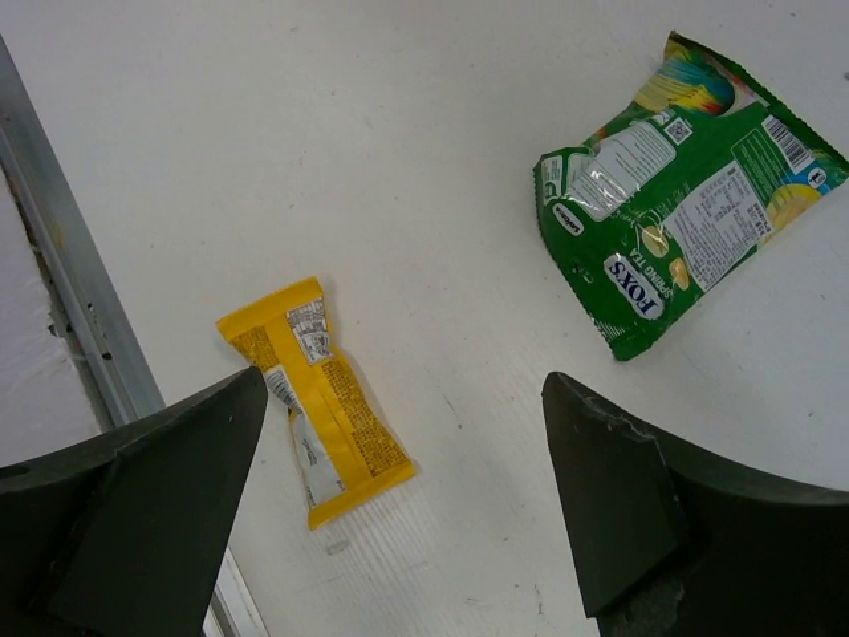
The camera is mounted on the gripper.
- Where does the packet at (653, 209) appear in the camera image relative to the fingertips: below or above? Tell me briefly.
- In the camera image, the packet at (653, 209) is above the fingertips.
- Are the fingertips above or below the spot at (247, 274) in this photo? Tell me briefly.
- In the photo, the fingertips are below the spot at (247, 274).
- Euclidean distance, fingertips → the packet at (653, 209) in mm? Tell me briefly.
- The Euclidean distance from the gripper fingertips to the packet at (653, 209) is 206mm.
